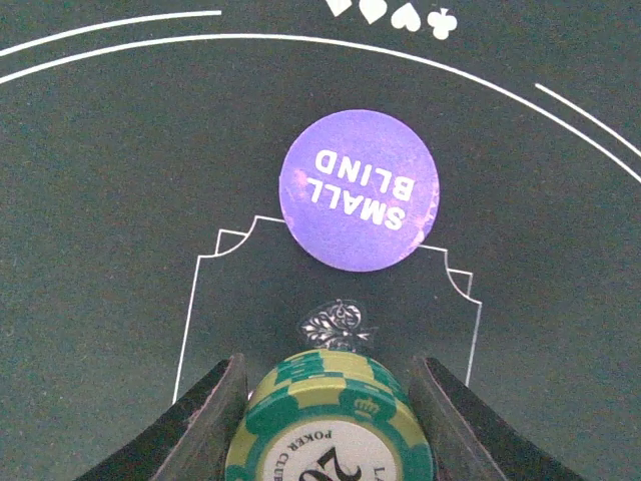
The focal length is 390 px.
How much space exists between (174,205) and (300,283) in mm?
42

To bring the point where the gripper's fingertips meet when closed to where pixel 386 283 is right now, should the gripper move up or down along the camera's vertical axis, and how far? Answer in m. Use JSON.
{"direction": "up", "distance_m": 0.021}

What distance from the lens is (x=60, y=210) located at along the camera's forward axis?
108 millimetres

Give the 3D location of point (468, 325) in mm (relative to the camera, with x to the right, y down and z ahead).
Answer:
(47, 26, 120)

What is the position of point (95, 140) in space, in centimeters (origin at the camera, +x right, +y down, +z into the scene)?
(-6.2, -2.8, 10.9)

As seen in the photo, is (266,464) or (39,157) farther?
(39,157)

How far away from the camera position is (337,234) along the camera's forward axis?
0.114 m

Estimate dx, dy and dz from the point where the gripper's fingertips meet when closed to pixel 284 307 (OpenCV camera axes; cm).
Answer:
(-1.2, -1.4, 1.9)

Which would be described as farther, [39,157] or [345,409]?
[39,157]

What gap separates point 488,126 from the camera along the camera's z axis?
0.120m

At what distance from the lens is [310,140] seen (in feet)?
0.371

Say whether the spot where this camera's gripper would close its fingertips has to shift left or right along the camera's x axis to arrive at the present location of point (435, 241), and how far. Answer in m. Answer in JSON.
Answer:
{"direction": "right", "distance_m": 0.033}

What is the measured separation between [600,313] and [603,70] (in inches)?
3.06

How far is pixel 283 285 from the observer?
11.4 cm

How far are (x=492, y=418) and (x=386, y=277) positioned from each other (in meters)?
0.059

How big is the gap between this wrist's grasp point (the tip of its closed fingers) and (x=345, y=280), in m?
0.031

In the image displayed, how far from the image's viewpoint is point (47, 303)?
10.8cm

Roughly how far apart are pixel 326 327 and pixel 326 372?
0.037 m

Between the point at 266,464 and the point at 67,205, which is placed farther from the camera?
the point at 67,205

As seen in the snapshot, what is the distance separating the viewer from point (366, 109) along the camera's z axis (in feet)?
0.383

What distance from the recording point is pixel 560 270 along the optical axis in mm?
123

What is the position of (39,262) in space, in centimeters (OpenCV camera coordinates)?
(-7.7, 0.6, 10.8)

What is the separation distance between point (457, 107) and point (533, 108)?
2.5 centimetres

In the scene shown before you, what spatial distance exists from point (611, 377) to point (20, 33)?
0.204 metres

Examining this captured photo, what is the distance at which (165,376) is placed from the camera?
0.365ft
